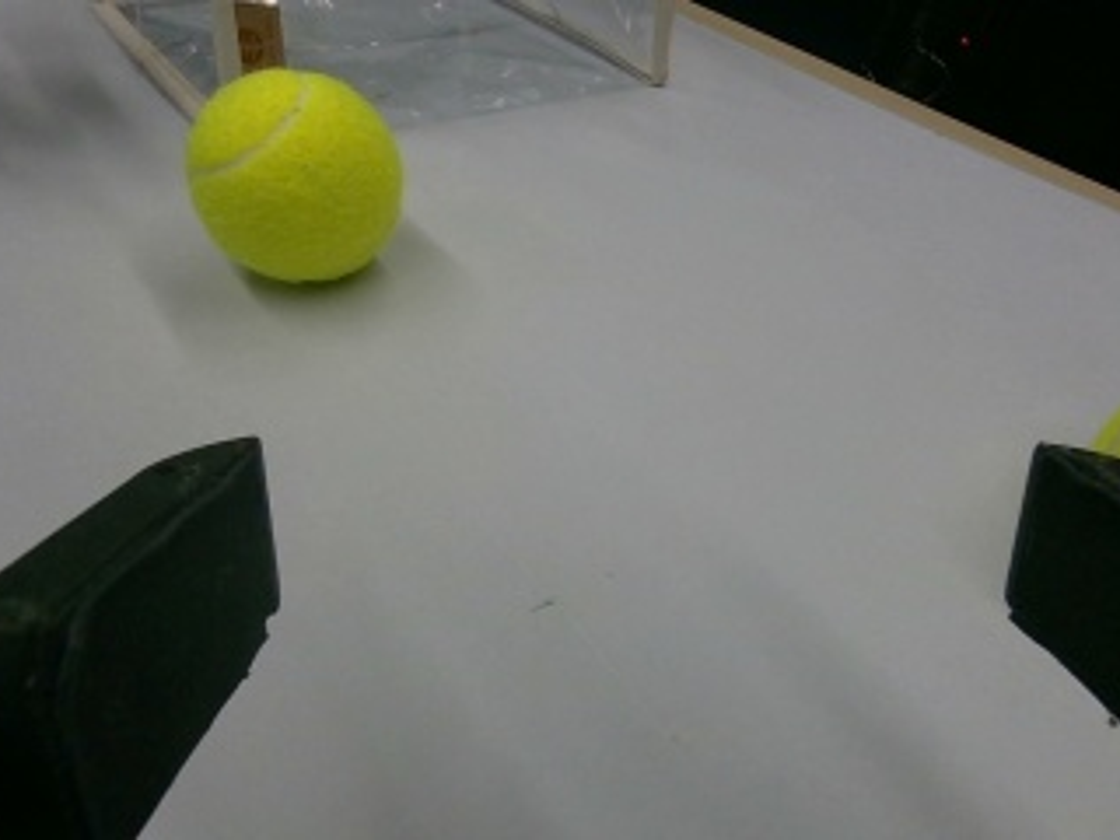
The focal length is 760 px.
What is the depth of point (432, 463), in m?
0.213
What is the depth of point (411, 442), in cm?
21.8
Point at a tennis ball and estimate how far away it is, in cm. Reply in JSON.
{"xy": [292, 148], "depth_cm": 21.8}
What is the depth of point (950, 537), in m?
0.217
